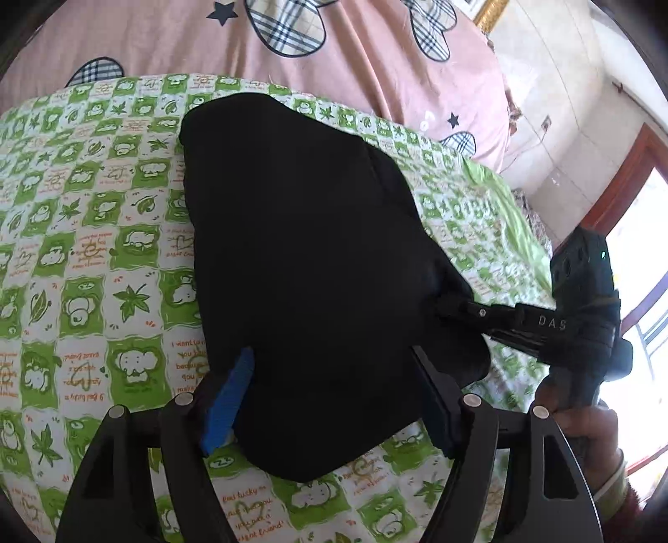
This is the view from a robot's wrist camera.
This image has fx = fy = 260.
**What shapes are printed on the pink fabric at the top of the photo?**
Plaid hearts and dark stars

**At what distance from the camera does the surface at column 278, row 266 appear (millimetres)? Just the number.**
146

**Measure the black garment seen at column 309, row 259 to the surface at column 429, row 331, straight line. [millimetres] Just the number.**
101

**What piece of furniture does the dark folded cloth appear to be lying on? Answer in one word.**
Bed

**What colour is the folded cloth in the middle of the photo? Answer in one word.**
Black

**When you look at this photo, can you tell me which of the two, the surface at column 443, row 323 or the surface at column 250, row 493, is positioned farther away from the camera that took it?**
surface at column 443, row 323

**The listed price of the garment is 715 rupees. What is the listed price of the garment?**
The garment's listed price is 715 rupees.

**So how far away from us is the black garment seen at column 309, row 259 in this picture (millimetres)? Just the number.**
155

